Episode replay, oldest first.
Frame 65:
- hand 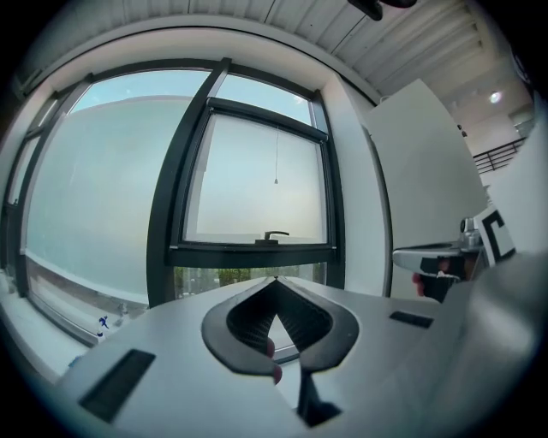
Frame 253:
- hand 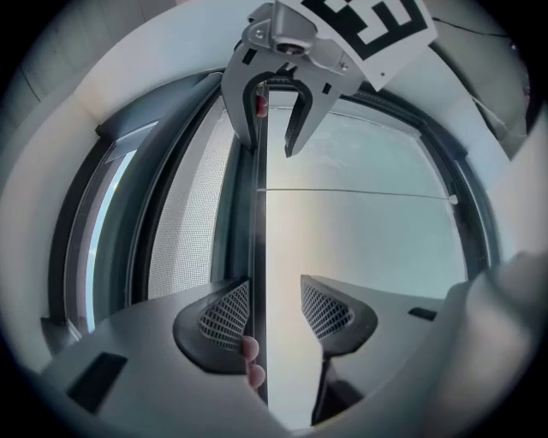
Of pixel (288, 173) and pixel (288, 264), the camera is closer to pixel (288, 264).
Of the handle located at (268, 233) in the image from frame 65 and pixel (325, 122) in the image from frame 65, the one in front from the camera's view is the handle located at (268, 233) in the image from frame 65.
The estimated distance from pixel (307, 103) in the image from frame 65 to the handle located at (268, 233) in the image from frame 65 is 137.9 cm.
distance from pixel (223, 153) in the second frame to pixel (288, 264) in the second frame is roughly 25.0 cm
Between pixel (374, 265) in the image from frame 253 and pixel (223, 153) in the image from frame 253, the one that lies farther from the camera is pixel (223, 153) in the image from frame 253.
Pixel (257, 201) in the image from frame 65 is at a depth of 67.8 cm.
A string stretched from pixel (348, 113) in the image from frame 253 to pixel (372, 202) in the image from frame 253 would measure 32.6 cm.
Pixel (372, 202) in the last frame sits 21.4 cm from the camera.
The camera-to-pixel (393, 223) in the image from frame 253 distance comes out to 19.8 cm.
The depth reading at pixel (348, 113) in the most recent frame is 31.6 cm.
